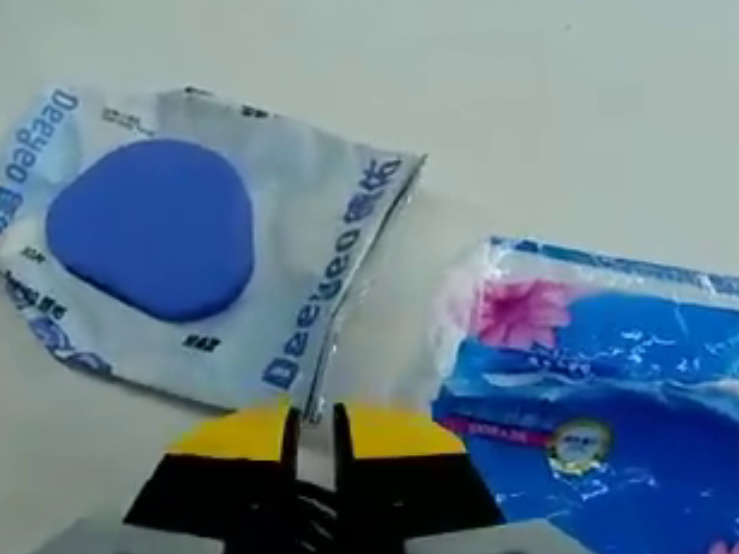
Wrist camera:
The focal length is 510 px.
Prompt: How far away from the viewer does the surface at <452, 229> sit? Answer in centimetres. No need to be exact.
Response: about 18 cm

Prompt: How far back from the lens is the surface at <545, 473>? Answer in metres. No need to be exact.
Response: about 0.13 m

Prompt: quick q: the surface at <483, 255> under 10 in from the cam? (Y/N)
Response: Y

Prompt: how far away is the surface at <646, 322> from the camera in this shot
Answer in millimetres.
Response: about 141 mm

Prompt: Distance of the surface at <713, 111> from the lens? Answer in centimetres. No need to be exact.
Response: about 18 cm

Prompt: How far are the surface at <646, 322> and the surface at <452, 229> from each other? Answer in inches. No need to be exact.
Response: about 3 in

